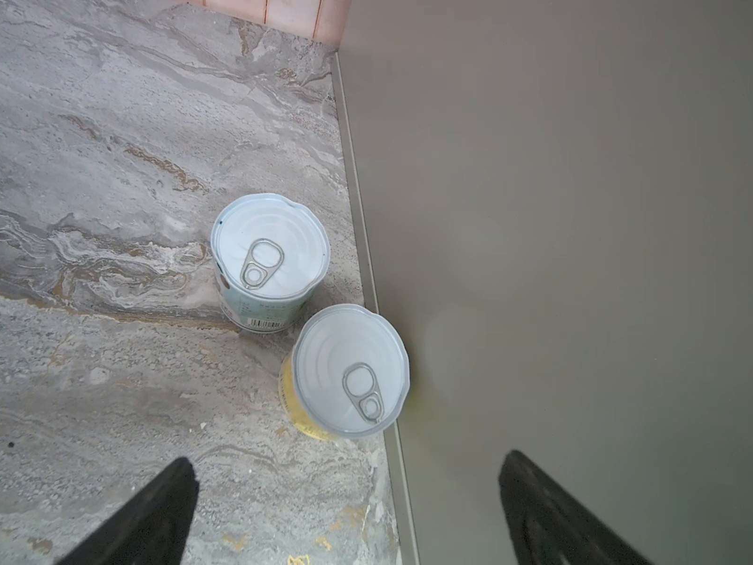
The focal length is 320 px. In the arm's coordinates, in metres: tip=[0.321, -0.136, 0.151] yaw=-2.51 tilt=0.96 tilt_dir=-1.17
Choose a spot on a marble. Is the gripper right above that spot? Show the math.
Marble: at (94, 120)
Spot straight below the gripper: (280, 467)
Gap right in the image ≈ -0.174 m
Gap up in the image ≈ 0.241 m
Image right, in the arm's axes = (cos(yaw), sin(yaw)) = (cos(-2.51), sin(-2.51)) = (-0.807, -0.590)
Image up, in the arm's axes = (-sin(yaw), cos(yaw)) = (0.590, -0.807)
Move = gap right * image right + gap up * image up = -0.174 * (-0.807, -0.590) + 0.241 * (0.590, -0.807) = (0.283, -0.092) m
Goal = tip + move = (0.321, -0.136) + (0.283, -0.092) = (0.604, -0.228) m
Distance to move = sqrt(0.283^2 + (-0.092)^2) = 0.298 m
Lined up (within 0.02 m)? 0.298 >= 0.02, so no
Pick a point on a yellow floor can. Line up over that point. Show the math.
Yellow floor can: at (345, 369)
Spot straight below the gripper: (280, 467)
Gap right in the image ≈ 0.026 m
Gap up in the image ≈ 0.049 m
Image right, in the arm's axes = (cos(yaw), sin(yaw)) = (cos(-2.51), sin(-2.51)) = (-0.807, -0.590)
Image up, in the arm's axes = (-sin(yaw), cos(yaw)) = (0.590, -0.807)
Move = gap right * image right + gap up * image up = 0.026 * (-0.807, -0.590) + 0.049 * (0.590, -0.807) = (0.008, -0.055) m
Goal = tip + move = (0.321, -0.136) + (0.008, -0.055) = (0.329, -0.191) m
Distance to move = sqrt(0.008^2 + (-0.055)^2) = 0.056 m
Lined up already (within 0.02 m)? 0.056 >= 0.02, so no
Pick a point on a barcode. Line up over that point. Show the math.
Barcode: at (254, 322)
Spot straight below the gripper: (280, 467)
Gap right in the image ≈ -0.028 m
Gap up in the image ≈ 0.086 m
Image right, in the arm's axes = (cos(yaw), sin(yaw)) = (cos(-2.51), sin(-2.51)) = (-0.807, -0.590)
Image up, in the arm's axes = (-sin(yaw), cos(yaw)) = (0.590, -0.807)
Move = gap right * image right + gap up * image up = -0.028 * (-0.807, -0.590) + 0.086 * (0.590, -0.807) = (0.073, -0.053) m
Goal = tip + move = (0.321, -0.136) + (0.073, -0.053) = (0.394, -0.189) m
Distance to move = sqrt(0.073^2 + (-0.053)^2) = 0.090 m
Lined up already (within 0.02 m)? 0.090 >= 0.02, so no
